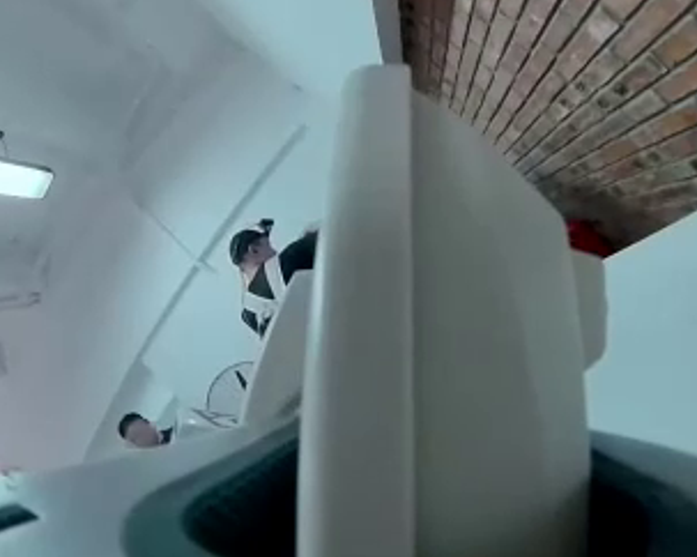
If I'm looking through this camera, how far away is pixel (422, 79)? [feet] About 3.9 ft
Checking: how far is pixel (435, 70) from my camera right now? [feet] About 3.4 ft
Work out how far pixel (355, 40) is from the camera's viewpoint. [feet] About 3.1 ft
